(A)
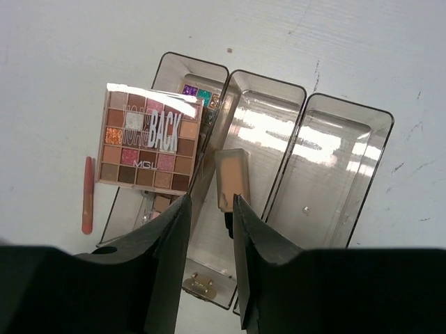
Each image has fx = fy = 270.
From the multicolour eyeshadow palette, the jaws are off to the right as seen in the photo.
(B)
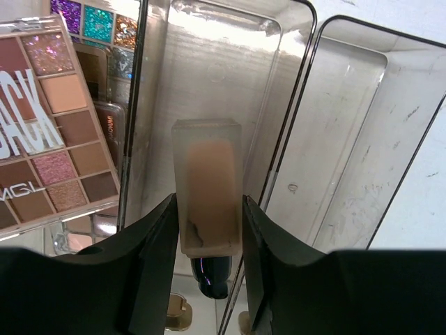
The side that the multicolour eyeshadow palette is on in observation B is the left.
